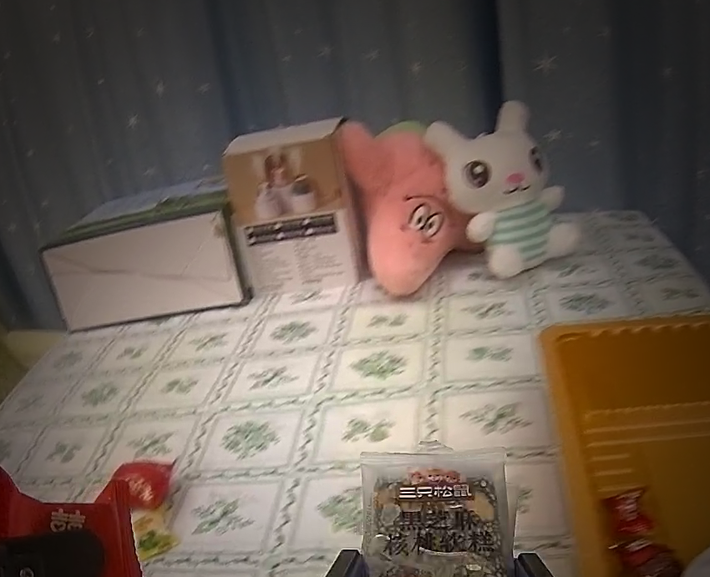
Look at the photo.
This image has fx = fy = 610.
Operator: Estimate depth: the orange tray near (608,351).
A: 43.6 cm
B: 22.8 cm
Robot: A
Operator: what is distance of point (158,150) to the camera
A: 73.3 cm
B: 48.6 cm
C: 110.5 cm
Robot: C
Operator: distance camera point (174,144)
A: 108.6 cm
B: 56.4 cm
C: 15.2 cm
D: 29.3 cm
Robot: A
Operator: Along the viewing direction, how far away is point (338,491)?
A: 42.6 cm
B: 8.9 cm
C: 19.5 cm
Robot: A
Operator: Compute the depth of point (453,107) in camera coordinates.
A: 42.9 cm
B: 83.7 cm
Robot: B
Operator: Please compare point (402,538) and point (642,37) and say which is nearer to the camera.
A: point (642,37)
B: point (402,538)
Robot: B
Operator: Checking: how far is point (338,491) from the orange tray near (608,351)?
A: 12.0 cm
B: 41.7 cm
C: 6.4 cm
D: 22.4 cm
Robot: D
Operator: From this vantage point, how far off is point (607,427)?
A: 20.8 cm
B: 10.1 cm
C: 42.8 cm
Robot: C
